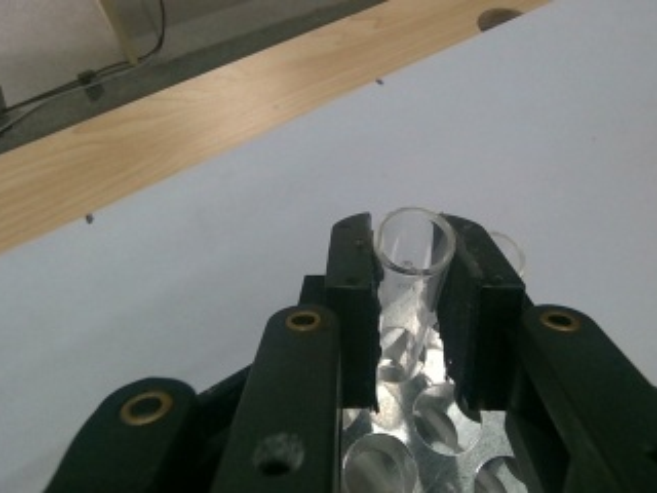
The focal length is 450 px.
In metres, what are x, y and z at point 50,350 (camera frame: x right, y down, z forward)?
(-0.131, 0.049, 0.218)

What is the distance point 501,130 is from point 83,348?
0.264m

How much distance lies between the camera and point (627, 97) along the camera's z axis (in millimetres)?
288

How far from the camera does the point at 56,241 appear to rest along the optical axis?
251mm

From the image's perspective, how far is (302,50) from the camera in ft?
1.185

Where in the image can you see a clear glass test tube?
[413, 251]

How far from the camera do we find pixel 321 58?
35.4cm

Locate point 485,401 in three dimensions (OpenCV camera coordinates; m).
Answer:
(0.030, 0.029, 0.082)

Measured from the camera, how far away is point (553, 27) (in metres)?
0.331

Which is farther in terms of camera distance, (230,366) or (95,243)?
(95,243)

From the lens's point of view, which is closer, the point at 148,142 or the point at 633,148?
the point at 633,148

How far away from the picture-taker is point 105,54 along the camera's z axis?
4.882 feet

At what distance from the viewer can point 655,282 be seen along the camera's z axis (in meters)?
0.218

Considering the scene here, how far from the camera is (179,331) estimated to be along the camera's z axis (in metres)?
0.219

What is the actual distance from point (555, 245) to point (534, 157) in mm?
64

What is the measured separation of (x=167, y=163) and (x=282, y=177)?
8.9 centimetres

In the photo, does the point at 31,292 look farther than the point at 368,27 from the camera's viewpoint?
No

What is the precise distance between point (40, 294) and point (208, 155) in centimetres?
12.9
